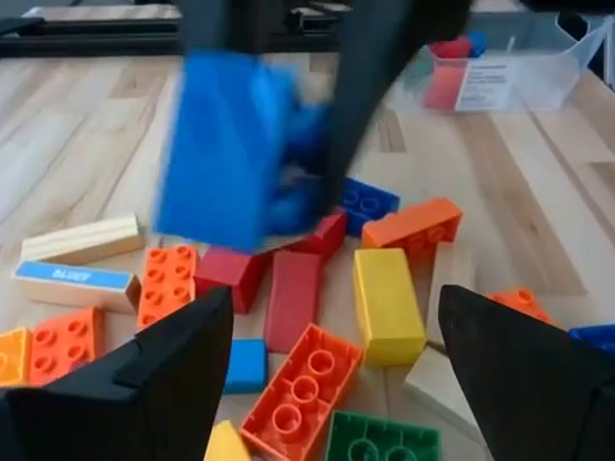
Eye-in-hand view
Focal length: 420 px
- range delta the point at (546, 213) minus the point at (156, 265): 6 centimeters
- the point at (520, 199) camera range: 32 centimeters
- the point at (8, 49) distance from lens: 52 centimeters
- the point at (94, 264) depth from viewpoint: 28 centimeters
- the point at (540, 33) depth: 48 centimeters
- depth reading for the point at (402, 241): 26 centimeters
